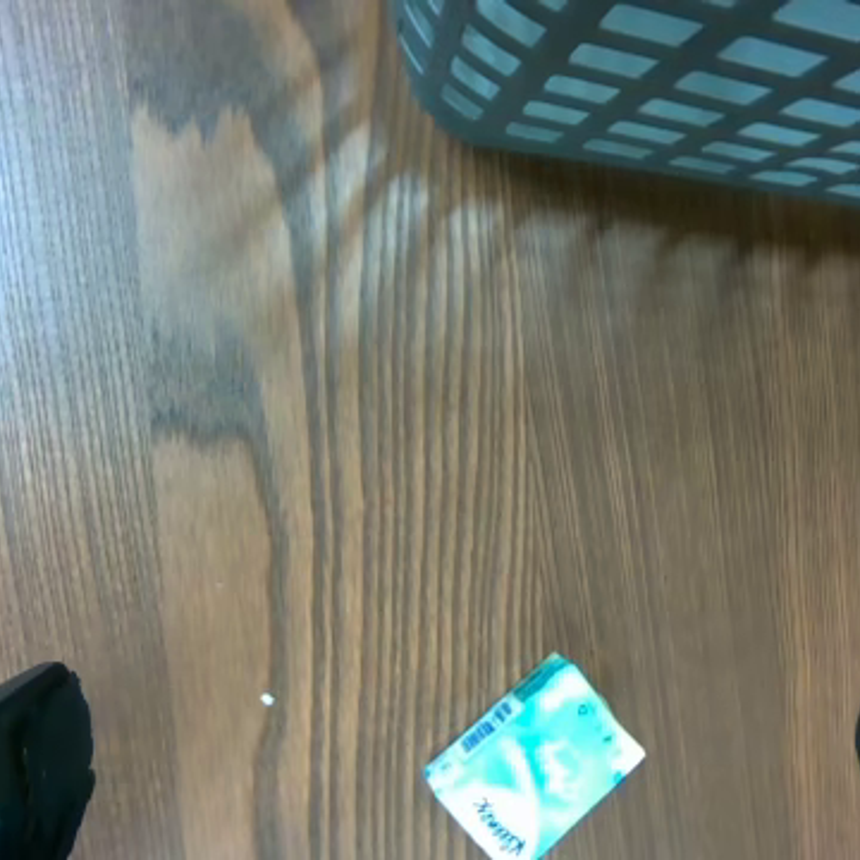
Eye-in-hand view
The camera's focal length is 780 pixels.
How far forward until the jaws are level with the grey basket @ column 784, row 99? About 6.8 in.
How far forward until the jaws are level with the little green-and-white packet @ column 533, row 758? About 5.8 in.
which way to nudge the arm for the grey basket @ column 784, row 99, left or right Right.
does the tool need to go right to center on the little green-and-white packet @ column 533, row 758 Yes.
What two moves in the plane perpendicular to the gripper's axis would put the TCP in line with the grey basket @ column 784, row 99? Right: 3.6 in, up: 2.4 in.
